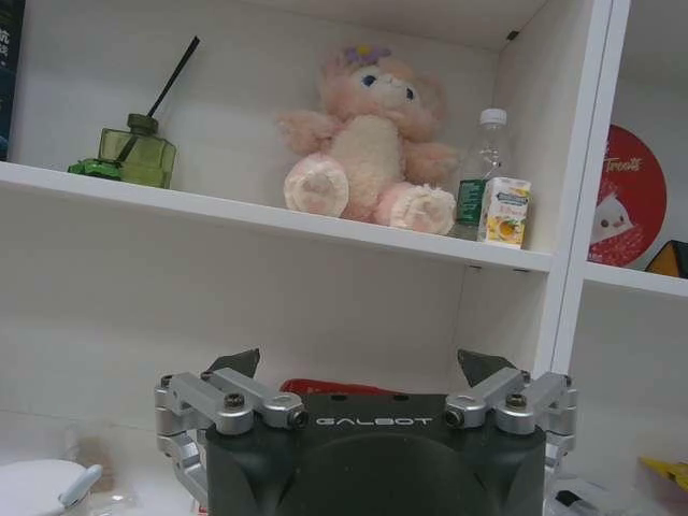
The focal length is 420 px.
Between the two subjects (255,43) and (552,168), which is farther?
(255,43)

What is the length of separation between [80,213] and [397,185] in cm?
44.2

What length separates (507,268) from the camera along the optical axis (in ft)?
1.458

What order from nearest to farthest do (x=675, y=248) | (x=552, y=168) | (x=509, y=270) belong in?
(x=552, y=168)
(x=509, y=270)
(x=675, y=248)

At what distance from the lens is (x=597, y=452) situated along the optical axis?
25.13 inches

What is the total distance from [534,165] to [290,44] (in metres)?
0.374

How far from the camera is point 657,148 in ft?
2.030

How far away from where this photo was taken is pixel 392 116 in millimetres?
511

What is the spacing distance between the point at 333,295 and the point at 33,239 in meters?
0.426

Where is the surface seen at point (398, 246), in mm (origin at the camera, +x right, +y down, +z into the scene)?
(55, -14, 396)

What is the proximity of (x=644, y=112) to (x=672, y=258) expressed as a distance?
22.9 cm

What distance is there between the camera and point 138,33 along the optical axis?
58.0 cm

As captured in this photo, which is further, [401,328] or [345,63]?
[401,328]

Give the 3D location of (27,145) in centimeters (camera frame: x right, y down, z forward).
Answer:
(-43.3, -16.1, 57.6)

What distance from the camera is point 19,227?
0.578 metres

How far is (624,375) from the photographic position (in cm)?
63.6

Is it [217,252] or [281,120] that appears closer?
[281,120]

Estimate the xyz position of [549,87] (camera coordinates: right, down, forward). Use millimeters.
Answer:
(228, -188, 451)

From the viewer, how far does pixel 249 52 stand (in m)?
0.591

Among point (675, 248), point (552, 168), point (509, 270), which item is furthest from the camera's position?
point (675, 248)

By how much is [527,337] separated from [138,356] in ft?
1.662

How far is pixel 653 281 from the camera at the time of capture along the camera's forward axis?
0.390 m

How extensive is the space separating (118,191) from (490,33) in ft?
1.676
